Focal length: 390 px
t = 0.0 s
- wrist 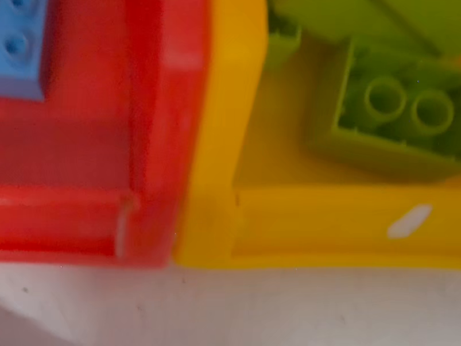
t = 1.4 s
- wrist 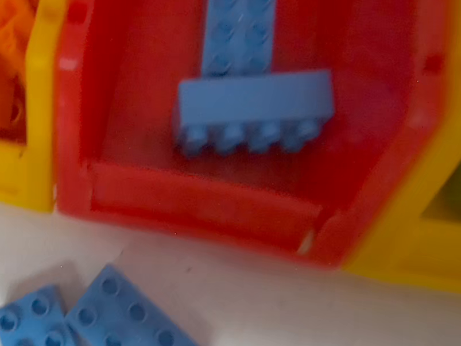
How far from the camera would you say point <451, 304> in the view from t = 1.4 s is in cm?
about 22.4 cm
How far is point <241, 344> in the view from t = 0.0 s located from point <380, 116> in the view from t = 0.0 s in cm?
about 8.9 cm
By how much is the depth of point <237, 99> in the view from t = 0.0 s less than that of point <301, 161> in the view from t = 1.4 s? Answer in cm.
11.8 cm
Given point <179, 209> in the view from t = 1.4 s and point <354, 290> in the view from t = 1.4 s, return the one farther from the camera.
point <354, 290> in the view from t = 1.4 s
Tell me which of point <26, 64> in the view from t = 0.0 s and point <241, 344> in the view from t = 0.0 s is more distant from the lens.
point <241, 344> in the view from t = 0.0 s
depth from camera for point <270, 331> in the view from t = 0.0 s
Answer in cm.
about 15.7 cm
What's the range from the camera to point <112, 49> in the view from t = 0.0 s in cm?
about 15.8 cm
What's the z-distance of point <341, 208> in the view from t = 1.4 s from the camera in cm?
about 17.1 cm
